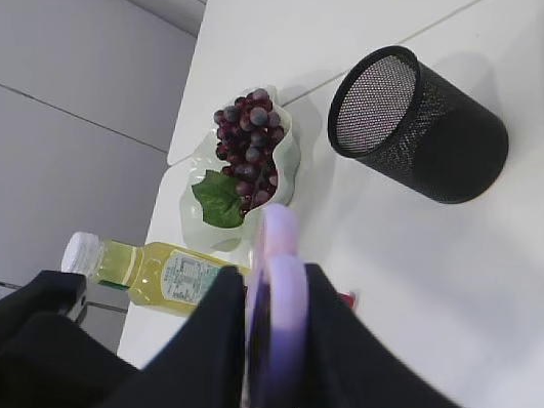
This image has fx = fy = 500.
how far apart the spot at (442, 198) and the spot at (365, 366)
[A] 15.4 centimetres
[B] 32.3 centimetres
B
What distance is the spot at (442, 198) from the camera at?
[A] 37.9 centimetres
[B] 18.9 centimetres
A
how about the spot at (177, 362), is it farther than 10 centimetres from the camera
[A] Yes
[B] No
B
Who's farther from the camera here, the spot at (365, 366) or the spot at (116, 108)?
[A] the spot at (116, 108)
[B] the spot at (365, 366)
A
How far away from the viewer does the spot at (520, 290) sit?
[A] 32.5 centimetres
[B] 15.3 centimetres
A
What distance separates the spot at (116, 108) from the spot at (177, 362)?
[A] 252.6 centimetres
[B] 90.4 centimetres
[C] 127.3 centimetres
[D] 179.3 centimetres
C
